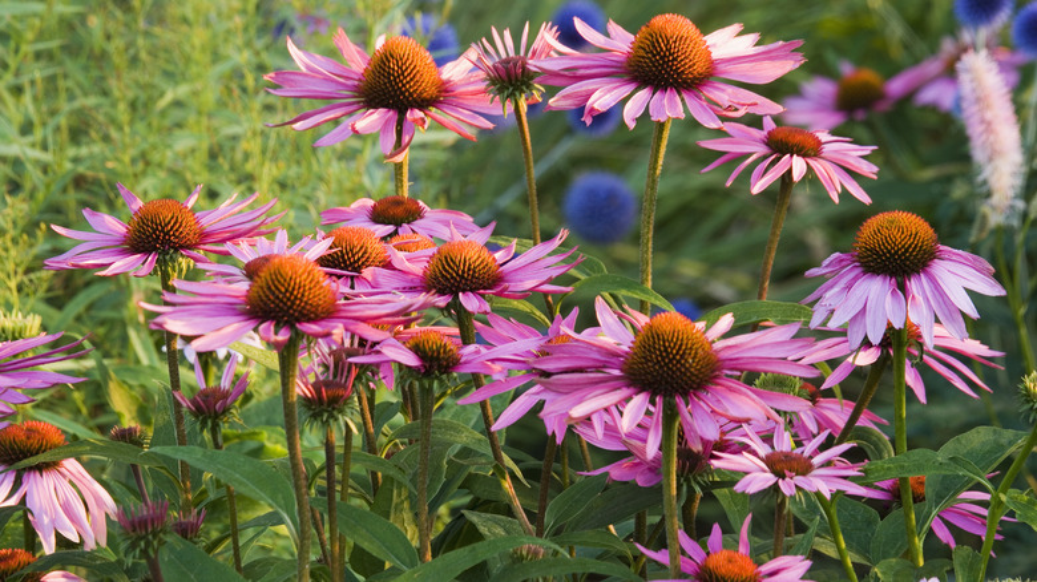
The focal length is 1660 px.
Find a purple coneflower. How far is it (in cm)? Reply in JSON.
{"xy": [275, 307], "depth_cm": 58.7}
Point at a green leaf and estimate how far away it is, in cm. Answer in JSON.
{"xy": [241, 477], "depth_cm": 58.9}
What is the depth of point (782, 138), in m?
0.76
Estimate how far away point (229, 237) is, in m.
0.69
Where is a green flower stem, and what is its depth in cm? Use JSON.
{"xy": [903, 441], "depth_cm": 67.3}
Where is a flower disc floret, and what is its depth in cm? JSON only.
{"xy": [670, 356], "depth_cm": 59.8}
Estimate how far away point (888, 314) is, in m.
0.65
